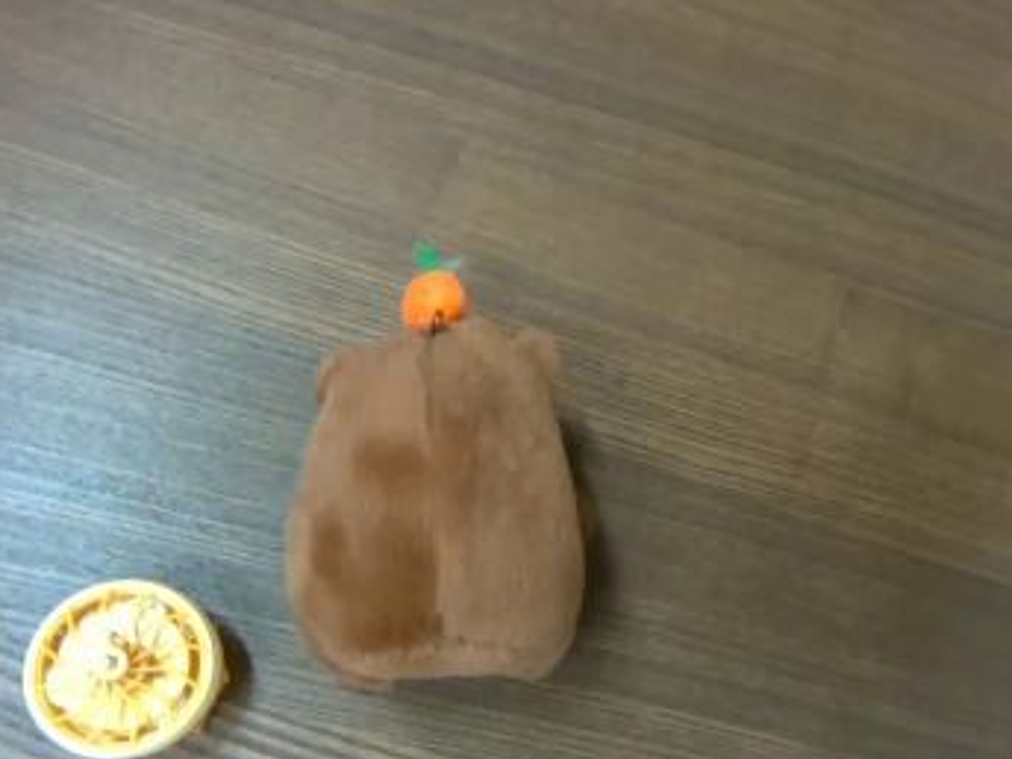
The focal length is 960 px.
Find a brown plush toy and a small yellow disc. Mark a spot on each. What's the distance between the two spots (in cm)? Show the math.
Brown plush toy: pixel (433, 525), depth: about 24.9 cm
Small yellow disc: pixel (127, 675), depth: about 27.1 cm
Gap across the image: about 10.2 cm
Depth gap = 27.1 - 24.9 = 2.2 cm
Distance = sqrt(gap across the image^2 + depth gap^2) = sqrt(10.2^2 + 2.2^2) = 10.4 cm
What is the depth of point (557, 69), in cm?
38.7
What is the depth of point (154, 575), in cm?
30.1
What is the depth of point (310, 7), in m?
0.369
